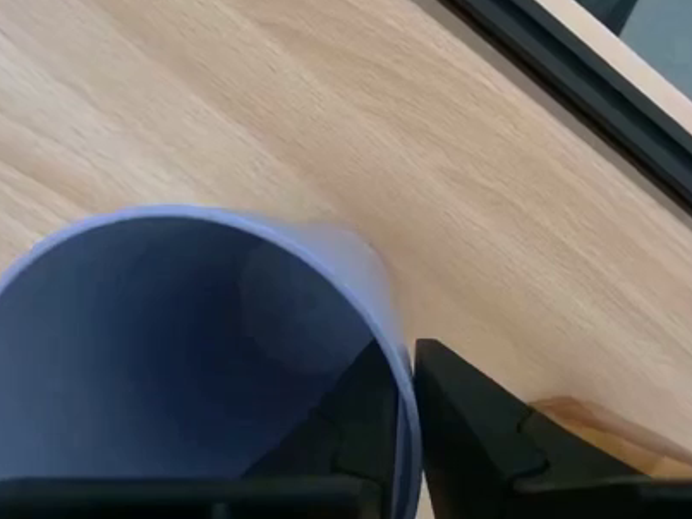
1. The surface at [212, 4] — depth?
220 mm
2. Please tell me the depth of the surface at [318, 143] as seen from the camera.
222 mm
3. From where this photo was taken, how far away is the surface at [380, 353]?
97 mm
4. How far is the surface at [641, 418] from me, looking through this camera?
225 mm
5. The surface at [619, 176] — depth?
220 mm
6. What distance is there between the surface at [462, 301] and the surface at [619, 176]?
80 mm
